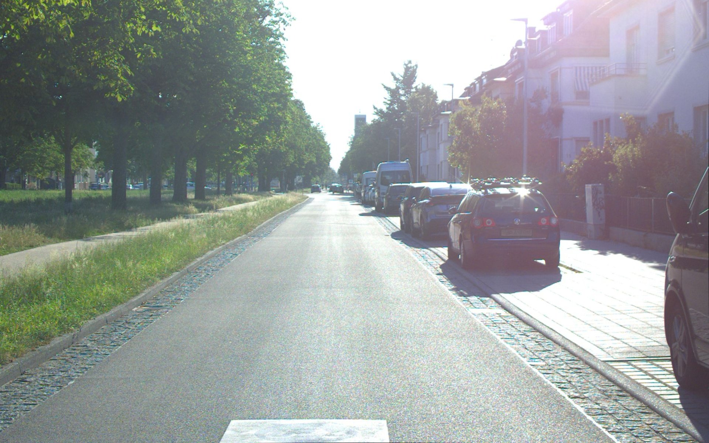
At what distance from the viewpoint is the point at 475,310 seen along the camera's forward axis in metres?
16.6

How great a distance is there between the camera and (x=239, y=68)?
51.7 m

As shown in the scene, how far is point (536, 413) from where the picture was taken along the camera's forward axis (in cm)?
880

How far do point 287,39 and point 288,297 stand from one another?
43.4 m

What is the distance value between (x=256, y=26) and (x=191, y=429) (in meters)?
45.6

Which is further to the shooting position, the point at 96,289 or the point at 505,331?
the point at 96,289

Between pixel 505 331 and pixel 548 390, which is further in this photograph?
pixel 505 331

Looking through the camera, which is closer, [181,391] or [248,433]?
[248,433]

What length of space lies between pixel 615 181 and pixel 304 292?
52.8 feet

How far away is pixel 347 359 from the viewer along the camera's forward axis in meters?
11.5

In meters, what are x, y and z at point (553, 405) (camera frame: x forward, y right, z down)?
(9.15, 1.46, 1.36)

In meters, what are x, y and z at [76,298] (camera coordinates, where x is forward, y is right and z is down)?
(15.23, -3.32, 0.97)

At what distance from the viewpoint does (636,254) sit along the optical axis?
2584cm

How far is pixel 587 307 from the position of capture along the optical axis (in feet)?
53.5

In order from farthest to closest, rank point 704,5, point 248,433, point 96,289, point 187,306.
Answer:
point 704,5 > point 187,306 > point 96,289 > point 248,433

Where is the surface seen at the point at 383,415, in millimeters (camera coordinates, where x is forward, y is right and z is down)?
(8551, 213, 1336)

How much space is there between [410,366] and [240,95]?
46.6 meters

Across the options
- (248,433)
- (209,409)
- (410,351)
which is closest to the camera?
(248,433)

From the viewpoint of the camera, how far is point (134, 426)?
8239mm

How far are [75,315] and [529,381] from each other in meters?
5.28

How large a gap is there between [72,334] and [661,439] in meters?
6.63

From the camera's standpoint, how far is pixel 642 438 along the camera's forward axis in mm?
8122

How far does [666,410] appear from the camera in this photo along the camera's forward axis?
29.4 ft
